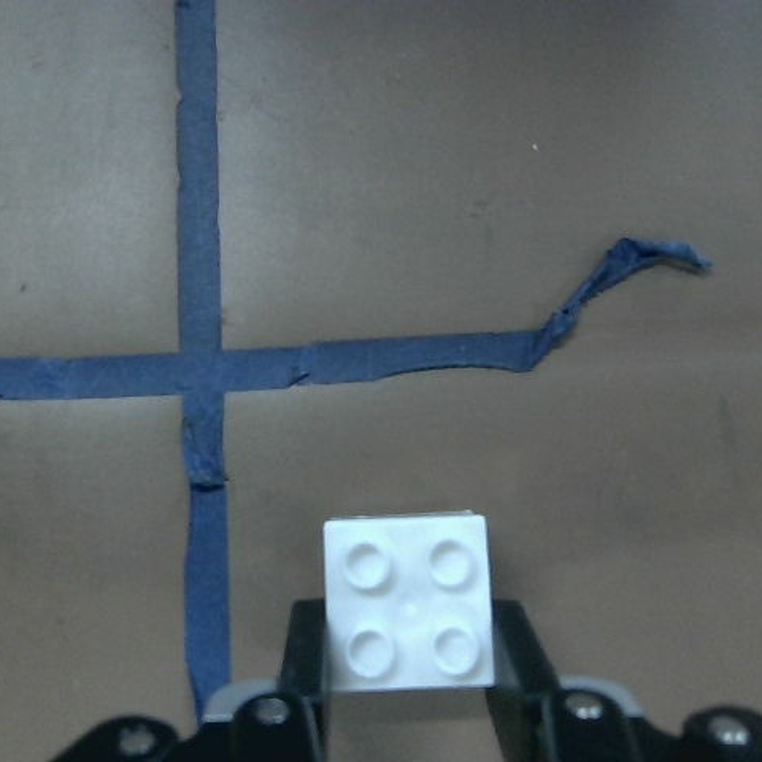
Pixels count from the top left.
width of the block (centimetres): 3.1
